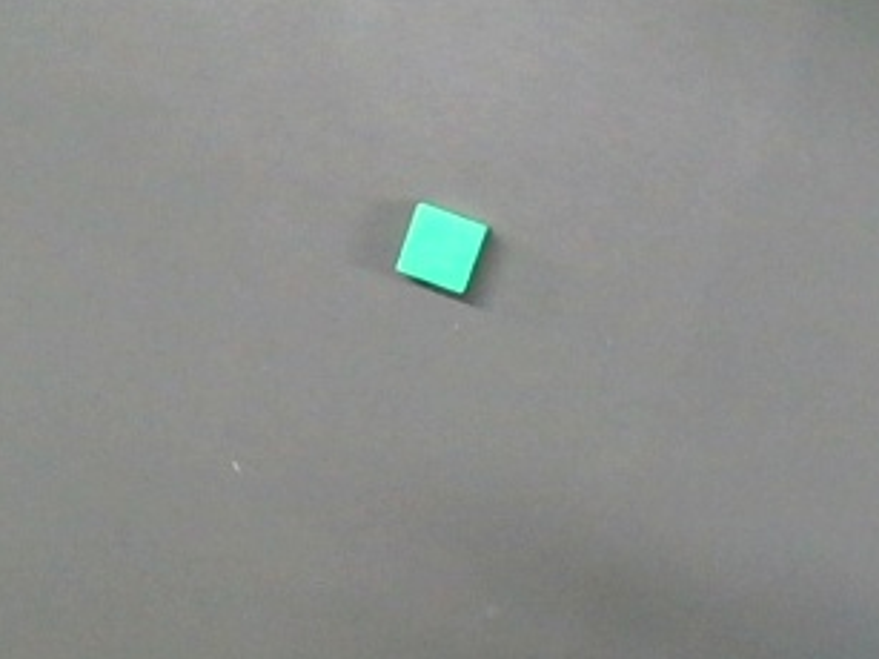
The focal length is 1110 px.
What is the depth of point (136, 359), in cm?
59.4
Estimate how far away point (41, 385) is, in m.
0.598
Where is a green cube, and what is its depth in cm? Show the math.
Position in the image: (445, 244)
Edge pixels: (430, 285), (455, 212)
Apparent span = √((455 − 430)² + (285 − 212)²) = 77 px
Actual span ≈ 3.8 cm
Depth = focal length × actual span / apparent span = 1110 × 3.8 / 77 = 54.8 cm
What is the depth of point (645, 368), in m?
0.583
